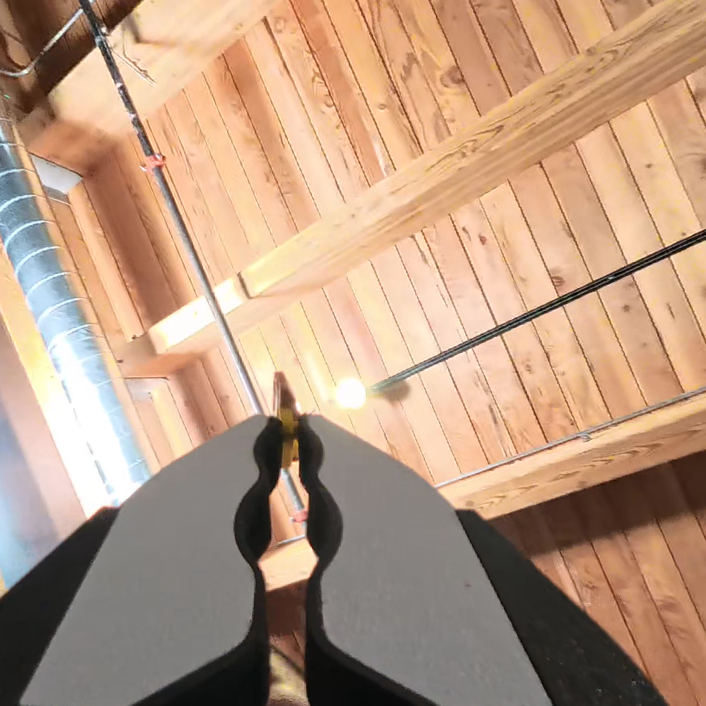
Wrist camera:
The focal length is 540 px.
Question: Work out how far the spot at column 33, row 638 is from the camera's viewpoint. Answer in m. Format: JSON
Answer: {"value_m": 0.06}

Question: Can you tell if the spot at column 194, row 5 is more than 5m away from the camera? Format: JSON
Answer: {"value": false}

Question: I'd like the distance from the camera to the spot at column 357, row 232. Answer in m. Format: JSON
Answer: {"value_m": 2.33}

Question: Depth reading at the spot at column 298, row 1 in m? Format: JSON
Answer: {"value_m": 2.85}

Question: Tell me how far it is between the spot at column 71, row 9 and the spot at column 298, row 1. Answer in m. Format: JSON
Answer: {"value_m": 1.34}

